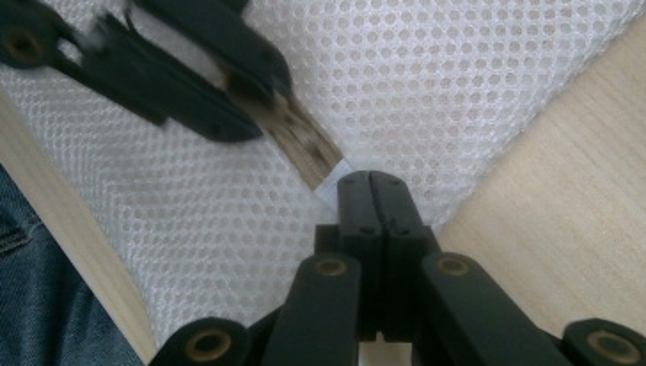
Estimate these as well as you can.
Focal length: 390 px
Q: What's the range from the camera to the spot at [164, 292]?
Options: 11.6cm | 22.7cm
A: 11.6cm
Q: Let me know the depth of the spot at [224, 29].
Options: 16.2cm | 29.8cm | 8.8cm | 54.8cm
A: 8.8cm
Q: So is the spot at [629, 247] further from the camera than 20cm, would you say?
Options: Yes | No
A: No
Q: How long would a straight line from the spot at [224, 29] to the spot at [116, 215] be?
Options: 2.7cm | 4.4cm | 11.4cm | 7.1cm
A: 7.1cm
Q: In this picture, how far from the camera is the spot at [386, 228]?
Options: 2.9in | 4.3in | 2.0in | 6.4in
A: 2.9in
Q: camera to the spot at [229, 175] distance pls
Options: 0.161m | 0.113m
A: 0.113m
